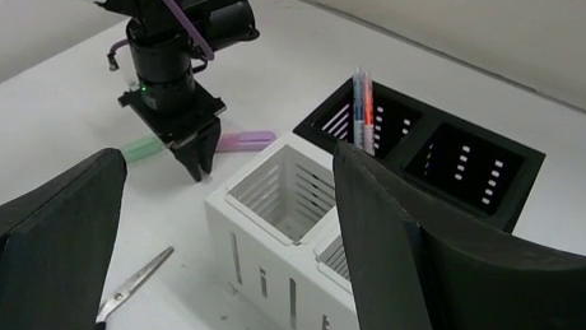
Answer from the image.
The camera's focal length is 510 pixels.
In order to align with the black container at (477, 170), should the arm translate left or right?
Right!

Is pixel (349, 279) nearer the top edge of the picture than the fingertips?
No.

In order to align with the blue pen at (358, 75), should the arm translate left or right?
Right!

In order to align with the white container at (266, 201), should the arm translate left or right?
Right!

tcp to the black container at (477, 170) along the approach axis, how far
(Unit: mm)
Approximately 158 mm.

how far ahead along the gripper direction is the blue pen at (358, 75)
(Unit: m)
It's 0.25 m.

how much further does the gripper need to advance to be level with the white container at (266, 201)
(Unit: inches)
6 in or so.

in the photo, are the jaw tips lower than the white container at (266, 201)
No.

